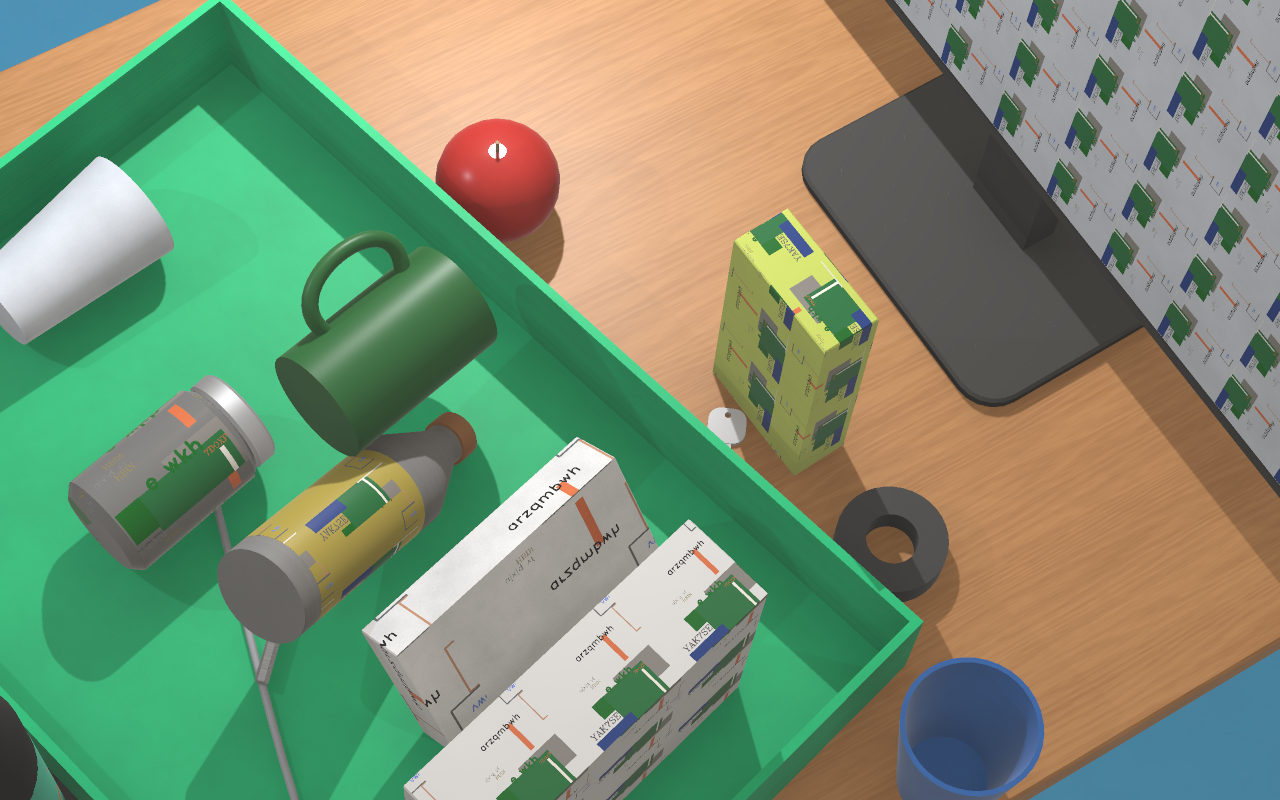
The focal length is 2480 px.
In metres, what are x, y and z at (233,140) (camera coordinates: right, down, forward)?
(-0.265, -0.169, 1.613)

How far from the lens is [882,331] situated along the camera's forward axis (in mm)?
1577

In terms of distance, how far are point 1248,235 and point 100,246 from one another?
0.678 metres

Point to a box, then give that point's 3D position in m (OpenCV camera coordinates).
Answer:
(792, 341), at (0.087, -0.033, 1.411)

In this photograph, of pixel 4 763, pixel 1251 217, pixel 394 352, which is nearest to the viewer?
pixel 4 763

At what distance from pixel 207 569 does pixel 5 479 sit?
138 mm

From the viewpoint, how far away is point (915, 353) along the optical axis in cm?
157.1

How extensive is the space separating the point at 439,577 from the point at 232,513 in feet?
0.560

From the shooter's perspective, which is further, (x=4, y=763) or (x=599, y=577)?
(x=599, y=577)

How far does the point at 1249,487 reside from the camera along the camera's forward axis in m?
1.541

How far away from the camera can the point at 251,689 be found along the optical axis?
145.2 cm

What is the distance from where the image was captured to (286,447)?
1.520 meters

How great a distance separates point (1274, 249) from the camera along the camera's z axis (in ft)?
4.289

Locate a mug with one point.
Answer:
(382,342)

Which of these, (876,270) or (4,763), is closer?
(4,763)

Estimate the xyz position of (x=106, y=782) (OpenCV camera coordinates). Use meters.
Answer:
(-0.307, 0.220, 1.424)

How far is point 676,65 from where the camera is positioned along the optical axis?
65.24 inches

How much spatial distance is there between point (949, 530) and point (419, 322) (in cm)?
35.3

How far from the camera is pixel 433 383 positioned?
144.4 cm
